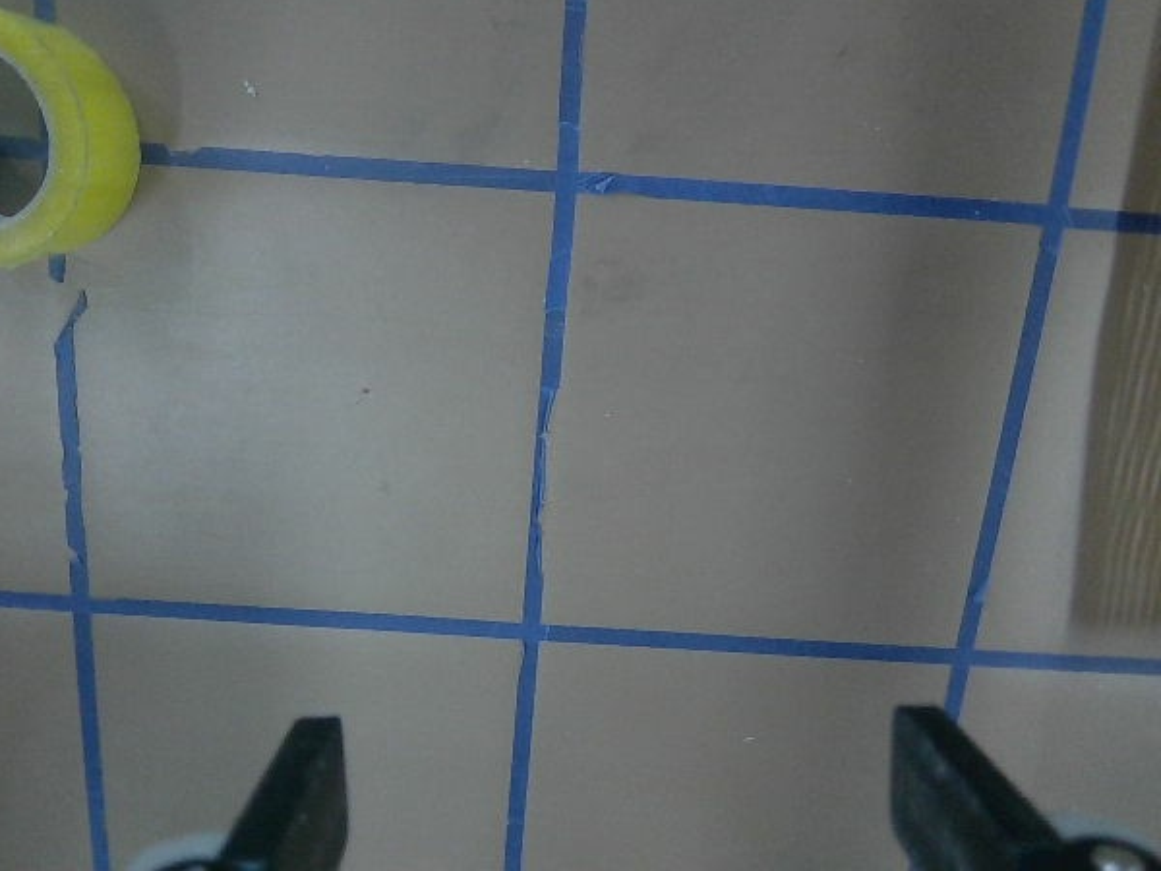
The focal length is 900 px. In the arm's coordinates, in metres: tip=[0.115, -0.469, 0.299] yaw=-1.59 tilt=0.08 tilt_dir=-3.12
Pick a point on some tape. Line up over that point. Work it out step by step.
Tape: pixel (84, 194)
Going straight down, the gripper lands at: (567, 404)
Gap right in the image ≈ -0.209 m
Gap up in the image ≈ 0.108 m
Image right, in the arm's axes = (cos(yaw), sin(yaw)) = (cos(-1.59), sin(-1.59)) = (-0.019, -1.000)
Image up, in the arm's axes = (-sin(yaw), cos(yaw)) = (1.000, -0.019)
Move = gap right · image right + gap up · image up = -0.209 · (-0.019, -1.000) + 0.108 · (1.000, -0.019) = (0.112, 0.207) m
Goal = tip + move = (0.115, -0.469) + (0.112, 0.207) = (0.227, -0.262) m
Distance to move = √(0.112² + 0.207²) = 0.235 m
Lined up already (within 0.02 m)? 0.235 ≥ 0.02, so no
